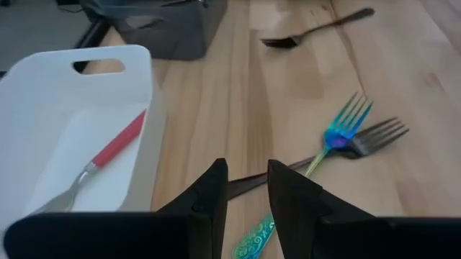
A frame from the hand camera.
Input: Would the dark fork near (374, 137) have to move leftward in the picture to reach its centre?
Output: yes
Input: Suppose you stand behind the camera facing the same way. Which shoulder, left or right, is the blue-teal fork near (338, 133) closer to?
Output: right
